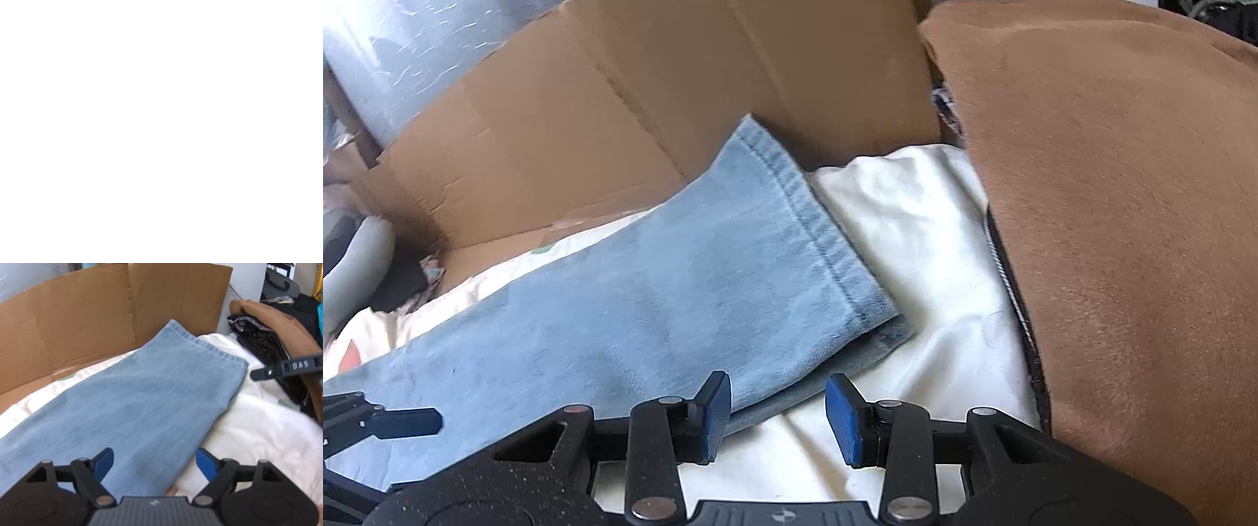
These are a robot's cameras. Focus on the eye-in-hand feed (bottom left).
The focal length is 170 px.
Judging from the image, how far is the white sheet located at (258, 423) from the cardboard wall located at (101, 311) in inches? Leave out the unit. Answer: 13.2
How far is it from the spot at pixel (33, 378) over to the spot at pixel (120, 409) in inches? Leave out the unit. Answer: 11.2
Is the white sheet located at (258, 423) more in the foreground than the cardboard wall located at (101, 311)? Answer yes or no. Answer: yes
